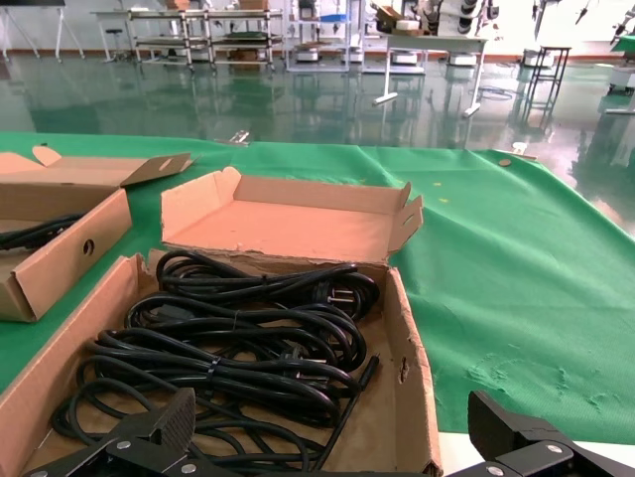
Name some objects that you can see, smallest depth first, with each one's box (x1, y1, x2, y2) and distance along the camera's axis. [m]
- white work table: [440, 432, 635, 477]; 0.237 m
- black power cable: [52, 250, 379, 475]; 0.287 m
- black power cable: [0, 214, 83, 250]; 0.416 m
- open cardboard box: [0, 168, 442, 477]; 0.465 m
- open cardboard box: [0, 146, 191, 322]; 0.474 m
- open cardboard box: [376, 6, 406, 30]; 2.951 m
- white work table: [374, 35, 487, 117]; 2.987 m
- metal shelf rack: [358, 0, 429, 75]; 4.614 m
- metal shelf rack: [207, 9, 284, 72]; 4.681 m
- metal shelf rack: [283, 0, 352, 73]; 4.693 m
- metal shelf rack: [128, 10, 213, 73]; 4.989 m

